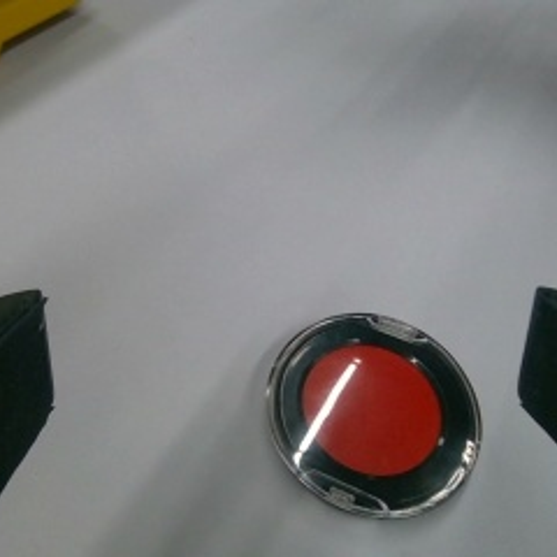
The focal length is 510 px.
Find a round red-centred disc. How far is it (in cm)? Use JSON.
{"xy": [370, 402], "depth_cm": 14.7}
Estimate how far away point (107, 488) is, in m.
0.142
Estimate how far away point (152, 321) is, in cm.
17.4
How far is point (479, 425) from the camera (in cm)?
14.4
